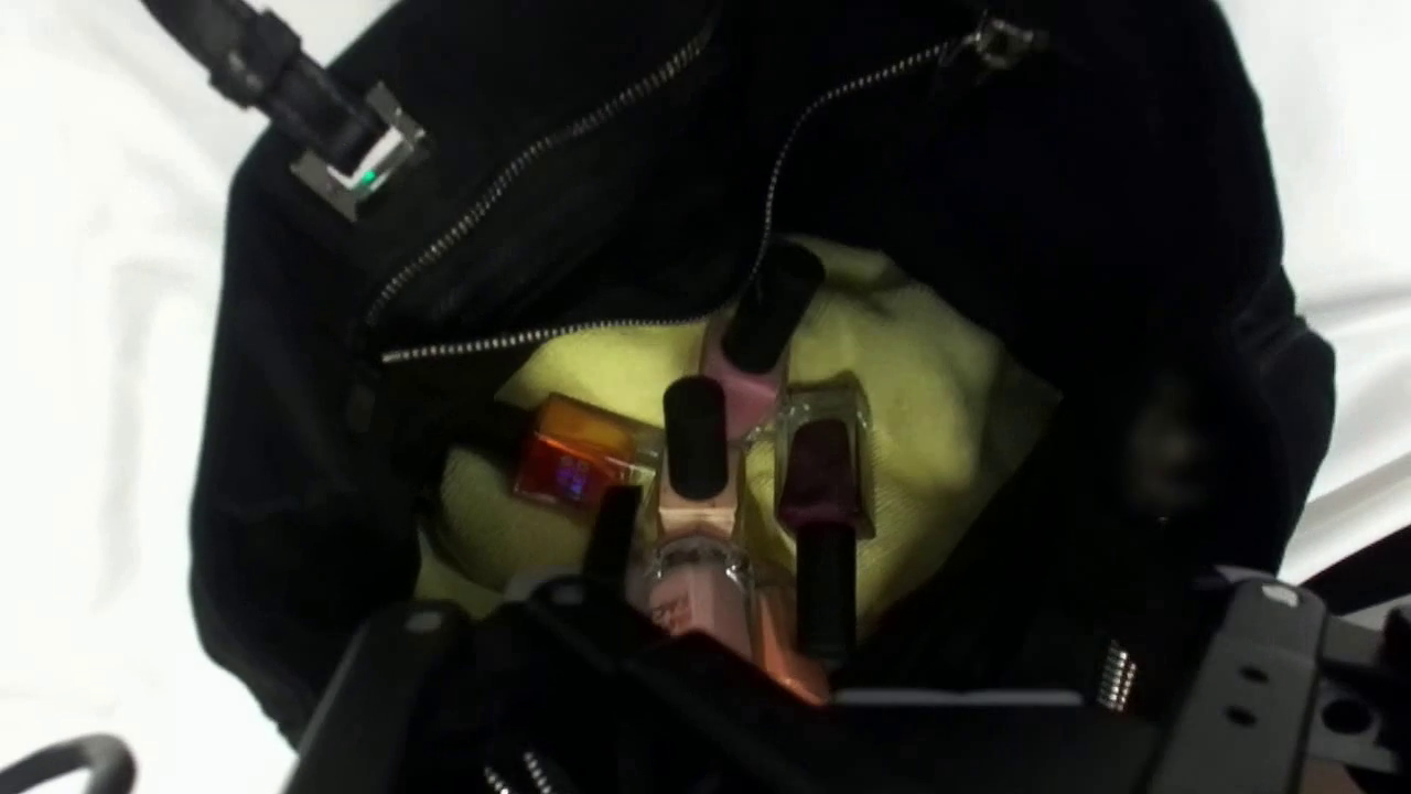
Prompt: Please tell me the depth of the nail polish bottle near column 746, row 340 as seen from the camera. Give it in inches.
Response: 9.0 inches

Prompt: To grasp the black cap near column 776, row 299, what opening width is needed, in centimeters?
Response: 1.8 centimeters

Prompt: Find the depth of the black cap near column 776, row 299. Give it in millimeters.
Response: 219 millimeters

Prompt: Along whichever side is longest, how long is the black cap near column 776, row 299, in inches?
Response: 1.6 inches

